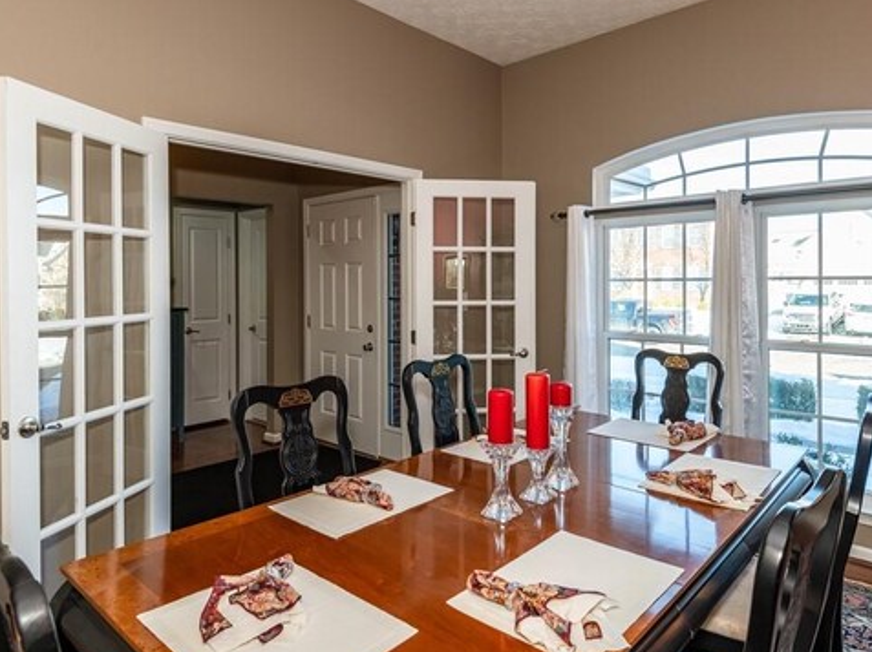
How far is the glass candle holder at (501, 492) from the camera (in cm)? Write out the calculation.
Endpoints: (505, 443), (501, 524)
Physical span ≈ 21.3 cm
Span in pixels = sqrt((505 - 501)^2 + (524 - 443)^2) = 81 px
Focal length ≈ 590 px
Depth = focal length * physical span / span in pixels = 590 * 21.3 / 81 = 155.1 cm
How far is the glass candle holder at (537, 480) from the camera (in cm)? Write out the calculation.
Endpoints: (540, 449), (537, 506)
Physical span ≈ 16.0 cm
Span in pixels = sqrt((540 - 537)^2 + (506 - 449)^2) = 57 px
Depth = focal length * physical span / span in pixels = 590 * 16.0 / 57 = 165.6 cm
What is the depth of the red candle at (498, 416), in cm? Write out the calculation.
Endpoints: (500, 387), (500, 445)
Physical span ≈ 14.8 cm
Span in pixels = 445 - 387 = 58 px
Depth = focal length * physical span / span in pixels = 590 * 14.8 / 58 = 150.6 cm
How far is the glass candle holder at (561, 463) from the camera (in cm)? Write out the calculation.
Endpoints: (563, 406), (563, 493)
Physical span ≈ 26.2 cm
Span in pixels = 493 - 406 = 87 px
Depth = focal length * physical span / span in pixels = 590 * 26.2 / 87 = 177.7 cm
